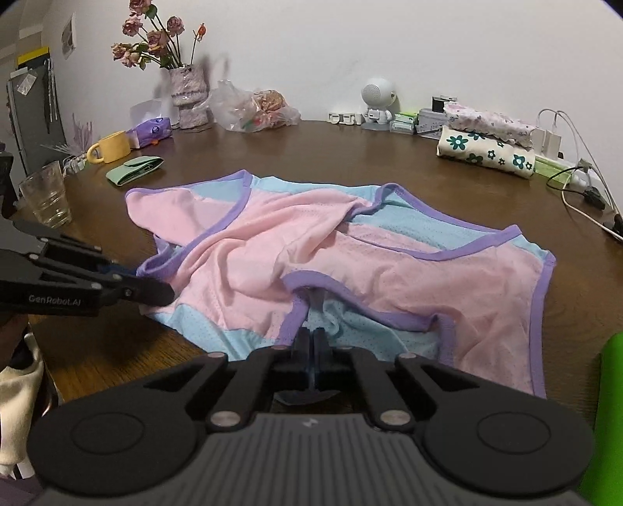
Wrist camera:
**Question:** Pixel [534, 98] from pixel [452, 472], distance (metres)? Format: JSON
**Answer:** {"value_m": 0.751}

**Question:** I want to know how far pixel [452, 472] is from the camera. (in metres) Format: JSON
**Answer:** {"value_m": 0.038}

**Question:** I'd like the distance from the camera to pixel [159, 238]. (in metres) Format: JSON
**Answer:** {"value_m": 0.288}

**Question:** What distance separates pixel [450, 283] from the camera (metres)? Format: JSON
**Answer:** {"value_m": 0.203}

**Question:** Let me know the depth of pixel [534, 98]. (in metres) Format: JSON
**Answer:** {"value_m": 0.436}

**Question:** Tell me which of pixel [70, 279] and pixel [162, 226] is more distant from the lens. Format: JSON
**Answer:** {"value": "pixel [162, 226]"}

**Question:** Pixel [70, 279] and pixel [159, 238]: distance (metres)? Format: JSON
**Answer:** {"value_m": 0.170}

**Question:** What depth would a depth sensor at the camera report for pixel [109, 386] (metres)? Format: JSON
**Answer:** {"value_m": 0.148}

